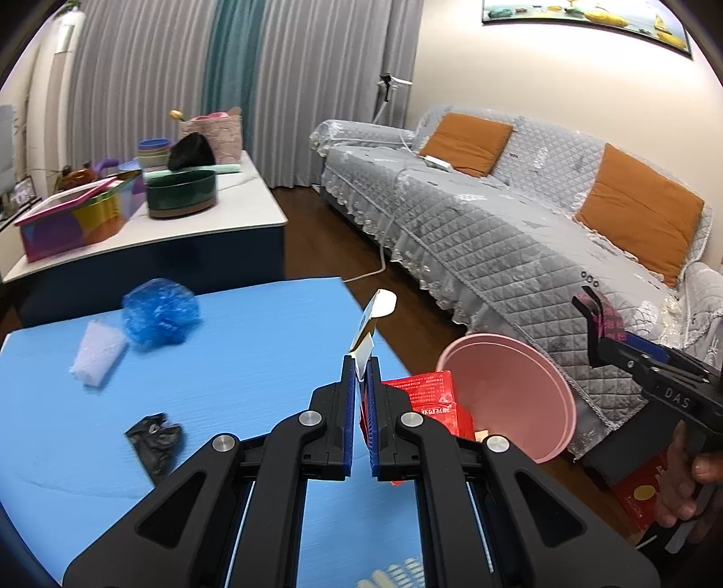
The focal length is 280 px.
(1) Need to know if the surface at (378, 71) is further from the camera than the surface at (501, 122). Format: JSON
Solution: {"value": true}
(2) If you measured from the camera, how much farther would the surface at (332, 102) be than the surface at (322, 240) (cm)? Format: JSON
Solution: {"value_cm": 49.8}
(3) hey which is further back, the surface at (498, 371) or the surface at (523, 116)
Format: JSON
Solution: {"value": "surface at (523, 116)"}
(4) Looking at this photo, what's the depth of the surface at (240, 505) (cm)? Format: JSON
Solution: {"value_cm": 5.1}
(5) How far is the surface at (240, 505) away from the surface at (501, 122) (cm)? Format: JSON
Solution: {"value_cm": 169.6}
